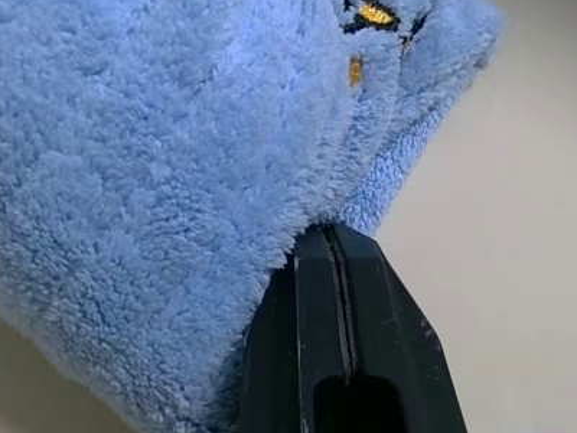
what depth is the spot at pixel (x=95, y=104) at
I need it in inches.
approximately 3.5 inches
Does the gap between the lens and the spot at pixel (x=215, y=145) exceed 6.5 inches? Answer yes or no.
no
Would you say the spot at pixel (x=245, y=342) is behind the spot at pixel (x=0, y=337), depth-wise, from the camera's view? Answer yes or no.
no
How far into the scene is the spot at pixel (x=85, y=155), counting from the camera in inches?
approximately 3.5 inches
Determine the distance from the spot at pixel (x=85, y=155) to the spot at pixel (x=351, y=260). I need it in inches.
approximately 1.8 inches
